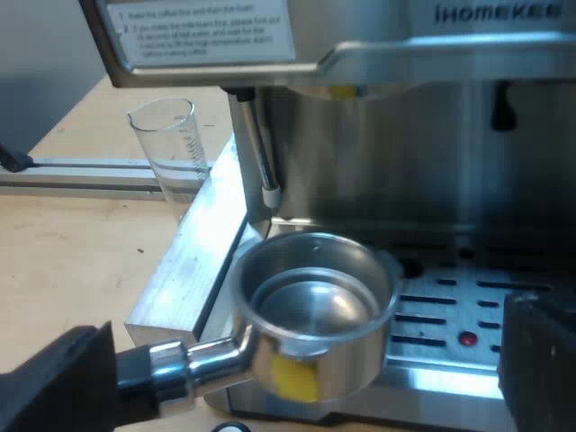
Query: When you look at this picture and think about how far things are from the camera, which would you say is nearer, the surface at (112, 31) or the drip tray located at (450, 301)?
Result: surface at (112, 31)
Query: From the camera, how far is the espresso machine located at (378, 180), in mm? No need to be exact.
Result: 377
Query: Which would the camera see as farther away: the surface at (244, 110) or the surface at (58, 77)?
Result: surface at (58, 77)
Query: Estimate the distance between the camera and the surface at (499, 242). Give it in mm. No need to be exact.
Result: 371
Query: What is the distance between the camera and the surface at (380, 193), in mm? No need to be exact.
Result: 384
Query: Which one is less deep in the scene, the surface at (36, 134) or the surface at (48, 242)?
Result: surface at (48, 242)
